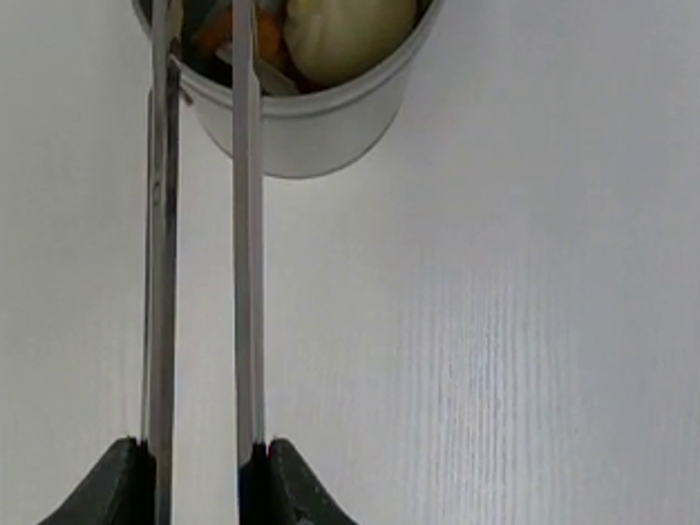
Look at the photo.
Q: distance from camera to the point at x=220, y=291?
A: The distance between the lens and the point at x=220, y=291 is 43.1 centimeters.
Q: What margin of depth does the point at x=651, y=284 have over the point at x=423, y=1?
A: Seen from the camera, the point at x=651, y=284 lies further off than the point at x=423, y=1 by about 8.8 centimeters.
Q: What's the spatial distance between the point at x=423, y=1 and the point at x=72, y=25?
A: The distance of the point at x=423, y=1 from the point at x=72, y=25 is about 18.7 centimeters.
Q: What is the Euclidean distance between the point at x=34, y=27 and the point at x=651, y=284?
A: Straight-line distance, the point at x=34, y=27 to the point at x=651, y=284: 32.8 centimeters.
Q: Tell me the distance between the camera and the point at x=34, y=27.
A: In this image, the depth of the point at x=34, y=27 is roughly 43.3 centimeters.
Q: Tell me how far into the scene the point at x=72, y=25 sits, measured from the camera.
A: From the lens, the point at x=72, y=25 is about 43.4 centimeters away.
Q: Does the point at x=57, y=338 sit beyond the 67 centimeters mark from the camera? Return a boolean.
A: False
